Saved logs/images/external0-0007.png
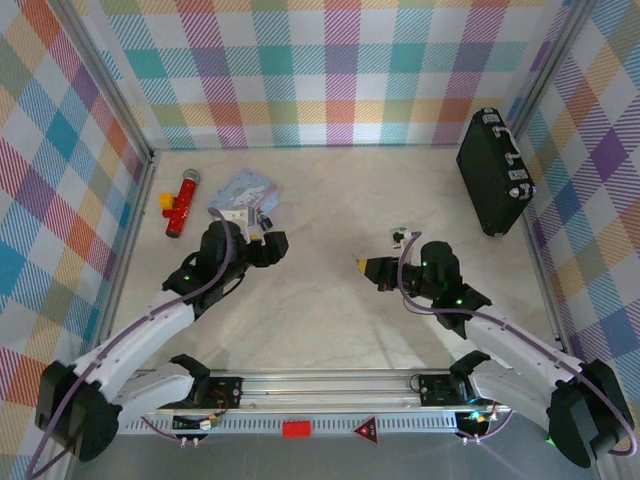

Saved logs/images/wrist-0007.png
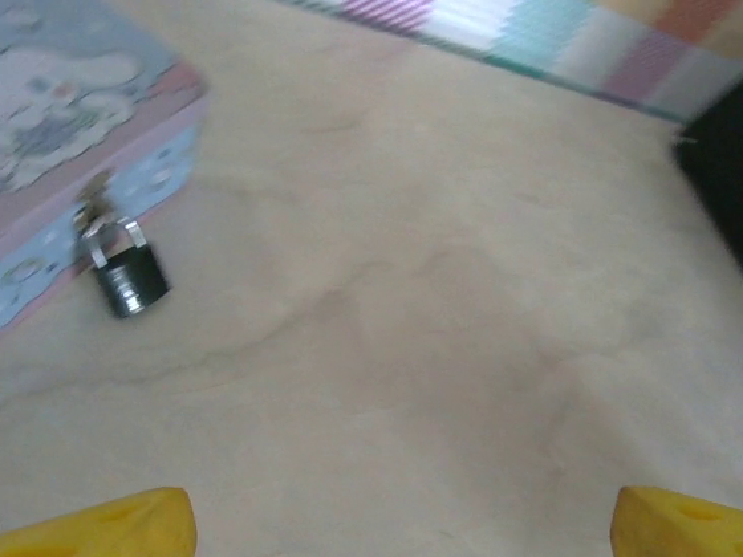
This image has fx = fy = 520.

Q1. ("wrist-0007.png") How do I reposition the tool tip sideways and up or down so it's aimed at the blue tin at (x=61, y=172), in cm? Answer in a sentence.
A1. Before approaching the blue tin at (x=61, y=172), the arm must first move 14.0 cm to the left and 3.3 cm up.

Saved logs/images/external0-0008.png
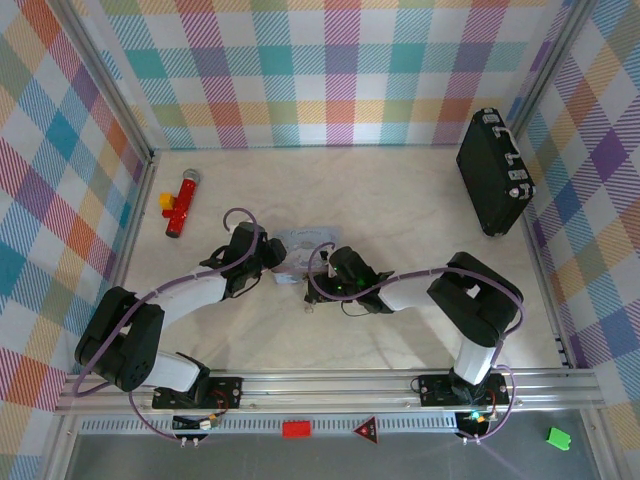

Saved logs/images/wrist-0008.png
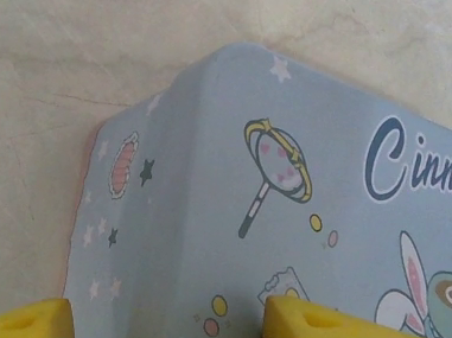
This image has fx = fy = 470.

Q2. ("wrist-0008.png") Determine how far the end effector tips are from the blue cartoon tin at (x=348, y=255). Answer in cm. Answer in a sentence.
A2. From the fingertips, the distance to the blue cartoon tin at (x=348, y=255) comes to 4.9 cm.

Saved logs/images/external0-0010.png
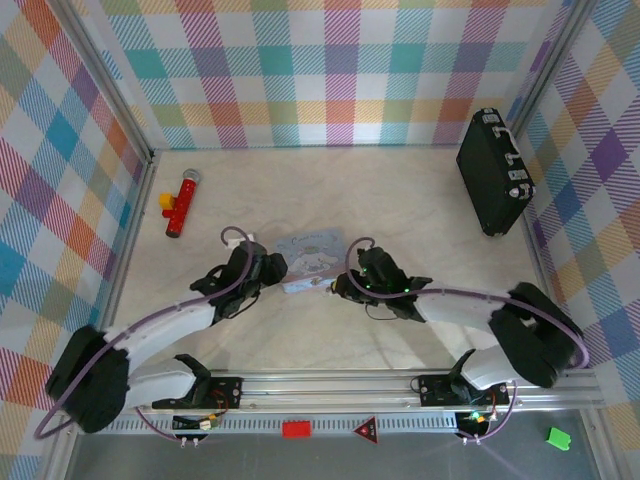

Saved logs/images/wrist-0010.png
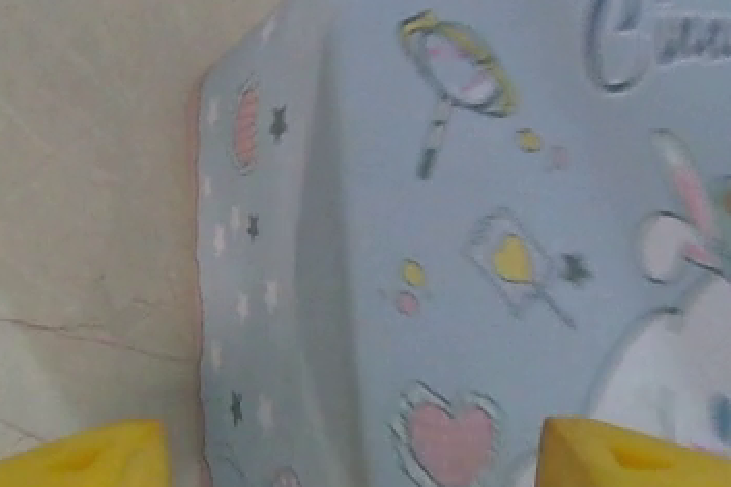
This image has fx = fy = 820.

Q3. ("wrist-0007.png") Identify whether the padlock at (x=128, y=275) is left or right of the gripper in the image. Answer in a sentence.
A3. Relative to my fingers, the padlock at (x=128, y=275) is on my left.

